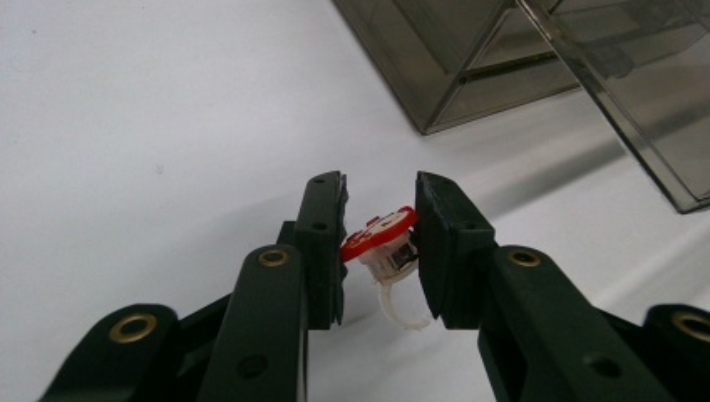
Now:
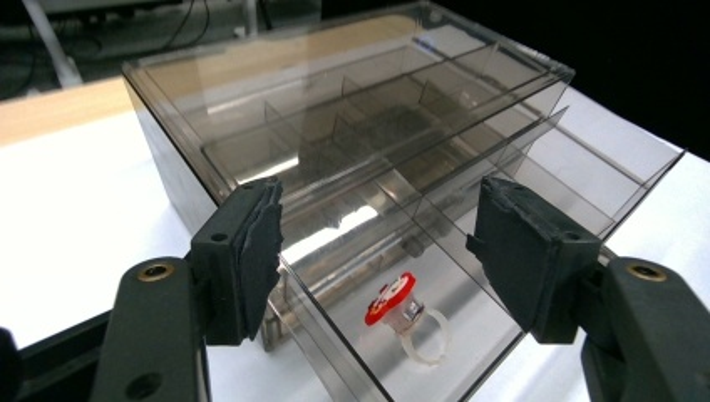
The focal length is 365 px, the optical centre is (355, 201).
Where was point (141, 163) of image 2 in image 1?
out of view
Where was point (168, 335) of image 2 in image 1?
on the gripper
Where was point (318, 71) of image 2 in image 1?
out of view
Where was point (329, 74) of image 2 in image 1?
out of view
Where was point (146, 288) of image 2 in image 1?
on the gripper
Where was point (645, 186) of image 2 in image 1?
out of view
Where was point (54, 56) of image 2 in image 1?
out of view
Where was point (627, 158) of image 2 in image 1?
out of view
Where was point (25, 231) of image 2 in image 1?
out of view
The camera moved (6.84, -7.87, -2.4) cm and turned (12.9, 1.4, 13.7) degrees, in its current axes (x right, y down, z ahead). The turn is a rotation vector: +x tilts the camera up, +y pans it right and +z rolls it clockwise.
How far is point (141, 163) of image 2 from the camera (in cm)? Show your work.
In image 1: out of view, so can't triangulate
Depth ≈ 27.7 cm
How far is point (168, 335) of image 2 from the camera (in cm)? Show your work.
In image 1: it moves with the camera, so can't triangulate
Depth ≈ 6.0 cm
